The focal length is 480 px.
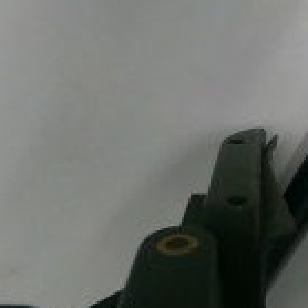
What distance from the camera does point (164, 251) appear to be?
0.223ft

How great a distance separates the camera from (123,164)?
112mm

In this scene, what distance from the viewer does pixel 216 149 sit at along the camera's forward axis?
0.106 meters

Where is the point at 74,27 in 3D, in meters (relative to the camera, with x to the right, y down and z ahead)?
(-0.016, -0.027, 0.109)

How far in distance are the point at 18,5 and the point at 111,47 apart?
0.071 feet

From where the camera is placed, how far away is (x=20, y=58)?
113mm

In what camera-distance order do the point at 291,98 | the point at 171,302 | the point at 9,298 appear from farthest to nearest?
the point at 9,298
the point at 291,98
the point at 171,302

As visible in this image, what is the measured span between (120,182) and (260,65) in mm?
41

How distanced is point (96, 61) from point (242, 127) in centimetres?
3.5

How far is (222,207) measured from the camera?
70 mm

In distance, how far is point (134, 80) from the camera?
108mm

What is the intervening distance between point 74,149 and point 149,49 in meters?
0.028

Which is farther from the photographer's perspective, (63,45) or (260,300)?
(63,45)

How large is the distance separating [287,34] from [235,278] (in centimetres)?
5.4

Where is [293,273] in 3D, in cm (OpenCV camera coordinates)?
(3.2, 2.8, 10.7)

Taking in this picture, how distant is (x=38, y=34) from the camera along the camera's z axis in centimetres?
11.1

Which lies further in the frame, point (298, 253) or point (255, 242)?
point (298, 253)

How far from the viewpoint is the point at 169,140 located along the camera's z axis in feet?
0.356

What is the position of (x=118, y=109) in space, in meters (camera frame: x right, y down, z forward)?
(-0.007, -0.010, 0.110)

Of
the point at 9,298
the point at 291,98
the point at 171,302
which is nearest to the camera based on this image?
the point at 171,302

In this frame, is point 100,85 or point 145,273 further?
point 100,85

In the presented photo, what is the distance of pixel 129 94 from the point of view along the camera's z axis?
0.357 ft
